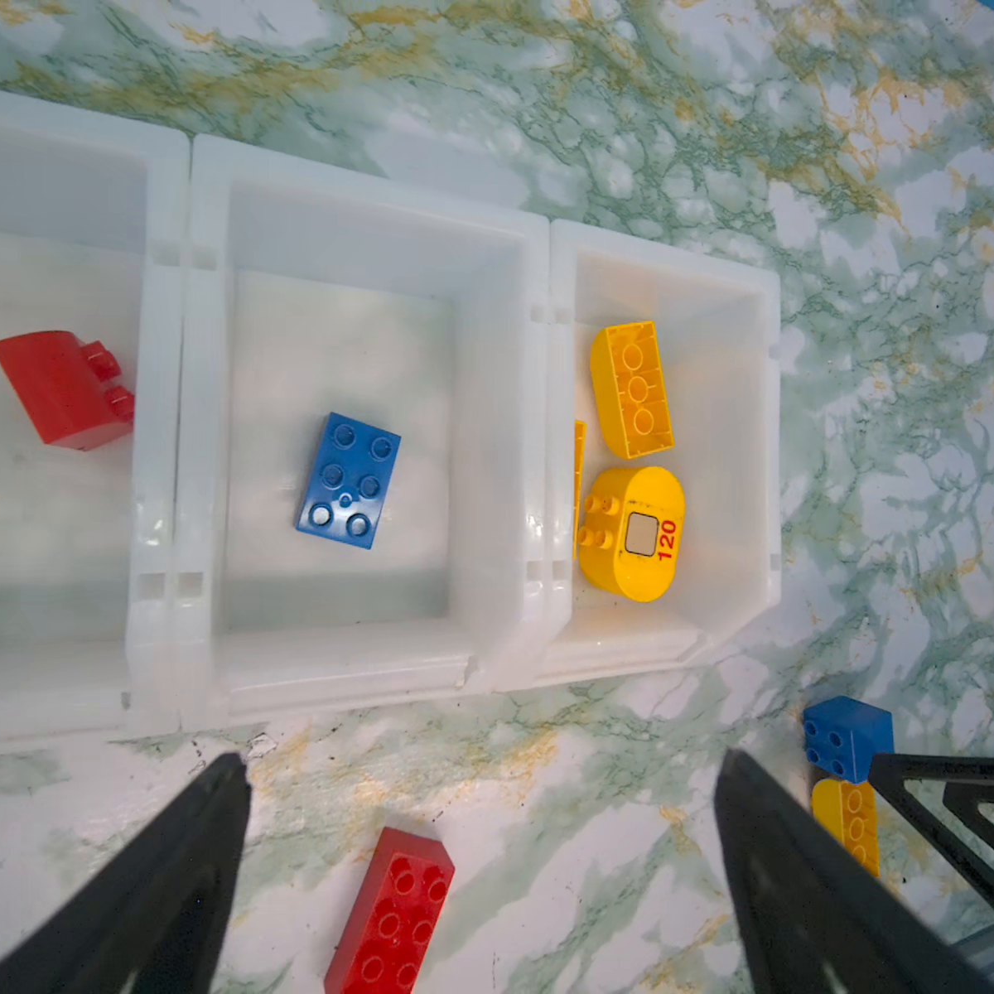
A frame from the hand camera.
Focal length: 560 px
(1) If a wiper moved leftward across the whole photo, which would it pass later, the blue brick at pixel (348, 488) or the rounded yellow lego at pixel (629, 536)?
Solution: The blue brick
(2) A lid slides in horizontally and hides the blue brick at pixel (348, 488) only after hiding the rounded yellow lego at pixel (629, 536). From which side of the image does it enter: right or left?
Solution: Right
